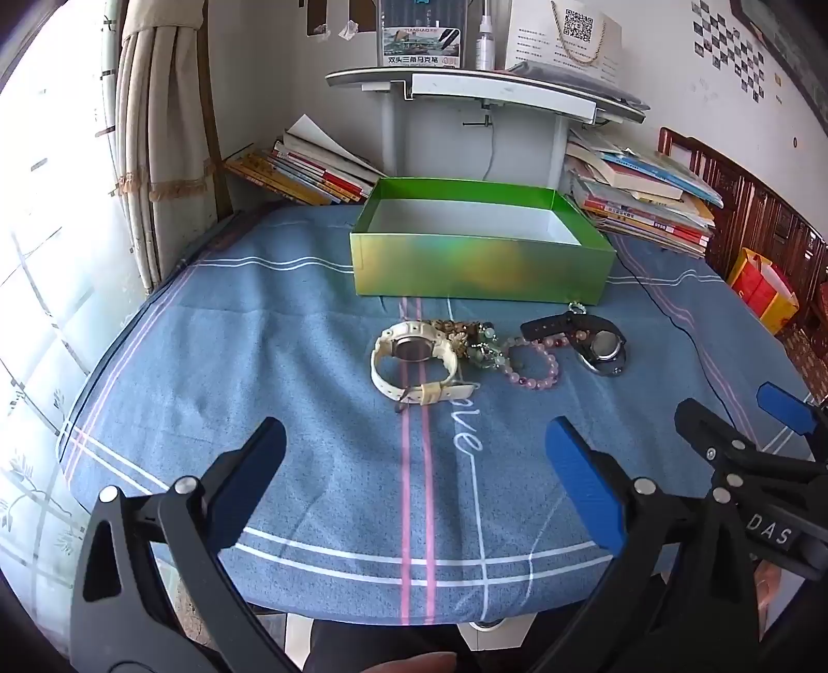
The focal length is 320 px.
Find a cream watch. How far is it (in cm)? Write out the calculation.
Position in the image: (412, 342)
Edges: (390, 328), (435, 402)
Size in the image = sqrt((435 - 390)**2 + (402 - 328)**2) = 87 px
Actual size ~ 6.5 cm
Depth = focal length * actual size / size in the image = 320 * 6.5 / 87 = 23.9 cm
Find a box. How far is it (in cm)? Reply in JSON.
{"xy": [424, 237], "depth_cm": 28.2}
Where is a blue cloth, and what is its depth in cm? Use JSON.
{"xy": [438, 512], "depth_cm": 16.9}
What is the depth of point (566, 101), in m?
0.295
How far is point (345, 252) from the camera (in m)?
0.403
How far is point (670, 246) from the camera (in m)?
0.450
